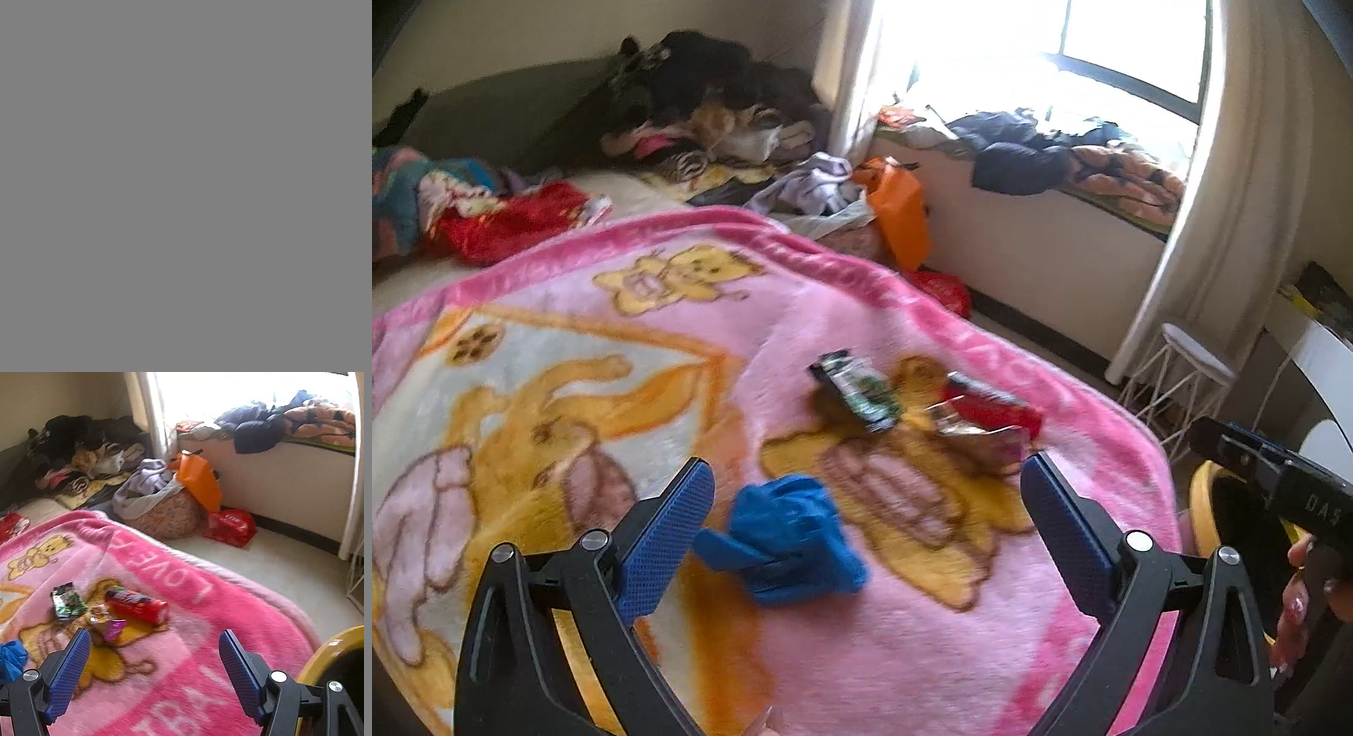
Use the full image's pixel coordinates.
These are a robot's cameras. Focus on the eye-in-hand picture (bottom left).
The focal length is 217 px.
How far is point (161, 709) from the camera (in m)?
0.186
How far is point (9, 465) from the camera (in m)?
1.521
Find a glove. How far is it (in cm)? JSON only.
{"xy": [7, 659], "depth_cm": 21.8}
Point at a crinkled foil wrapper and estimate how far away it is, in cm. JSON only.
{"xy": [114, 631], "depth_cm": 24.3}
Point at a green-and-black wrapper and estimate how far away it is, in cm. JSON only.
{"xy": [68, 605], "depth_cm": 32.7}
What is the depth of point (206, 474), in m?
1.313
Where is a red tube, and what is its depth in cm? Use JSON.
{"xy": [137, 609], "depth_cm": 28.5}
